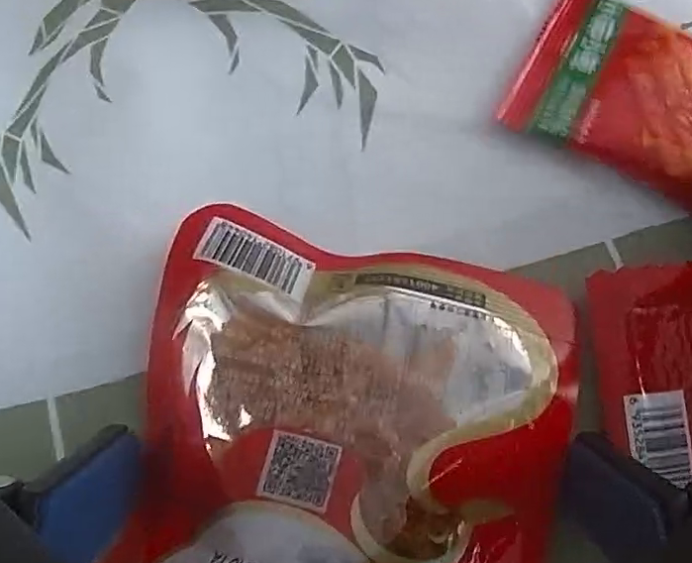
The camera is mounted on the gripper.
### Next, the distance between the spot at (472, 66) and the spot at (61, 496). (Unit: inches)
6.1 inches

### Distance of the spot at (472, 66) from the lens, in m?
0.200 meters

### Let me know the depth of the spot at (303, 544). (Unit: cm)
12.4 centimeters

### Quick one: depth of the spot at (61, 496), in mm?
100 millimeters

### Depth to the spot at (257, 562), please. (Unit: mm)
123 millimeters

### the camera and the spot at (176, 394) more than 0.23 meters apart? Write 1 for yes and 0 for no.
0

